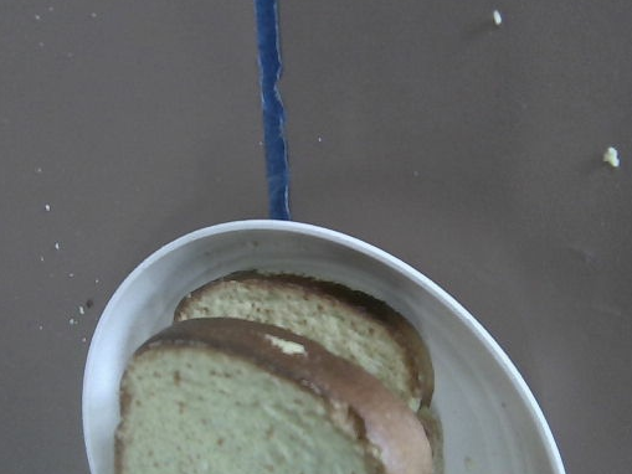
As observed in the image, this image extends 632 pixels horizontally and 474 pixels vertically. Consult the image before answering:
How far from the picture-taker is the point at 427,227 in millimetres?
201

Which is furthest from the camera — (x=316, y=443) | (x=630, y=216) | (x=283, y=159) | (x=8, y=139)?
(x=8, y=139)

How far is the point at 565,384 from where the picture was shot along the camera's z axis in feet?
0.623

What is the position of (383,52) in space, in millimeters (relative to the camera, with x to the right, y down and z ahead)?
(23, -63, 198)

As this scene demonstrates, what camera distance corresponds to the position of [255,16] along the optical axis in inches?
8.52

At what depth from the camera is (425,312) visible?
0.207 metres

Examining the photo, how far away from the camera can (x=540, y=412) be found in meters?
0.193

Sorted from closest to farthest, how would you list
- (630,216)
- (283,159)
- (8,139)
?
(630,216) < (283,159) < (8,139)

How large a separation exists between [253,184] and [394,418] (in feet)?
0.382

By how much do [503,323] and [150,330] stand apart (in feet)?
0.467

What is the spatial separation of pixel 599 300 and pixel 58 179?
0.236 metres

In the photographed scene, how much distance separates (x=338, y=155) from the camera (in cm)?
21.1

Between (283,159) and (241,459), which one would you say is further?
(283,159)

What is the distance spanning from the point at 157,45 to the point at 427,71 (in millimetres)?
114

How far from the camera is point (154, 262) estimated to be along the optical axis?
0.221 metres

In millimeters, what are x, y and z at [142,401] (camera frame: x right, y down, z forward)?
(-52, 49, 170)

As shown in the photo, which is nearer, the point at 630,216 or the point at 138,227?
the point at 630,216

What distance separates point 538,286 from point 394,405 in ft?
0.235

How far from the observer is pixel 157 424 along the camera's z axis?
0.167m

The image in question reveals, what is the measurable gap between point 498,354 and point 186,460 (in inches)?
4.25

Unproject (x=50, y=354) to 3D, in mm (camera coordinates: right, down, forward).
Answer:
(-139, 62, 298)

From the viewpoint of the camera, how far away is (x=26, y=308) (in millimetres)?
300

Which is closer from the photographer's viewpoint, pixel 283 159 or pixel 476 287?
pixel 476 287
